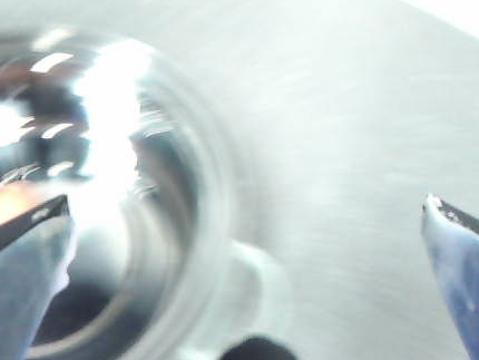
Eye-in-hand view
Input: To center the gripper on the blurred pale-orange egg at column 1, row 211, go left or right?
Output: Left
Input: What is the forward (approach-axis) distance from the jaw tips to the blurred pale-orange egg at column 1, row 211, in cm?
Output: 15.0 cm
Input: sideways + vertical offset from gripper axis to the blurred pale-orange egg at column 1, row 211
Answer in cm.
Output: 15.1 cm to the left, then 9.6 cm down
